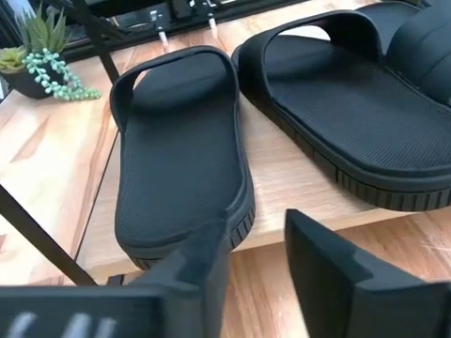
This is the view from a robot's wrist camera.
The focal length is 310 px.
Please report the distance between the lens and the ribbed sole at (242,226). Round it.
Answer:
6 inches
To center the ribbed sole at (242,226) on the gripper's axis, what sideways and vertical motion is required? Round it.
Answer:
0 inches left, 1 inch down
